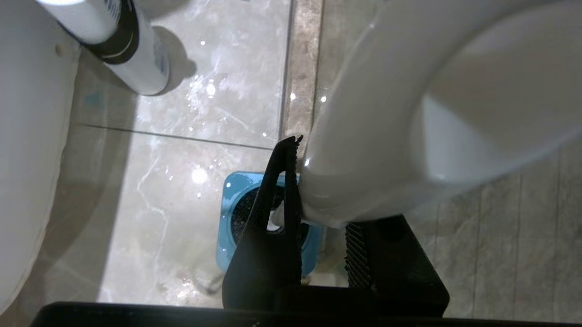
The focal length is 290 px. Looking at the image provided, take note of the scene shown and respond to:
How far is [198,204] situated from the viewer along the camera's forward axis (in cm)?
46.0

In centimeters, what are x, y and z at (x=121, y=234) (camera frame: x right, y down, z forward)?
(-25.7, 10.6, 43.7)

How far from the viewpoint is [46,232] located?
0.418 metres

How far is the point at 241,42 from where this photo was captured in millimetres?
485

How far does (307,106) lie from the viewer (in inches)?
17.44

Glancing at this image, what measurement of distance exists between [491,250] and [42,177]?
2.352 ft

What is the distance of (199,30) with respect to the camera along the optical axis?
47.4 cm

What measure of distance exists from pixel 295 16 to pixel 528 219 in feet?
1.772

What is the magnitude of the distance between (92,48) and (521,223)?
68.9cm

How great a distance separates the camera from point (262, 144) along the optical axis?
0.482 meters

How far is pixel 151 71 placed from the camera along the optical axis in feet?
1.256

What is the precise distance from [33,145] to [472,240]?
68.3 centimetres

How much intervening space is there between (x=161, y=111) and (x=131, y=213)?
163mm

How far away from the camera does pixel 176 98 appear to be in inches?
18.19

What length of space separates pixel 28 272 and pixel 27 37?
1.046 feet

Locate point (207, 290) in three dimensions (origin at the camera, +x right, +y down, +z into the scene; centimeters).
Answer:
(-13.4, 19.9, 45.5)

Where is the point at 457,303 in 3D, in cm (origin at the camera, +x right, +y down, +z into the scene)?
(27.8, 23.5, 48.5)

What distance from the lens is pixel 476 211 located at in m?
0.508
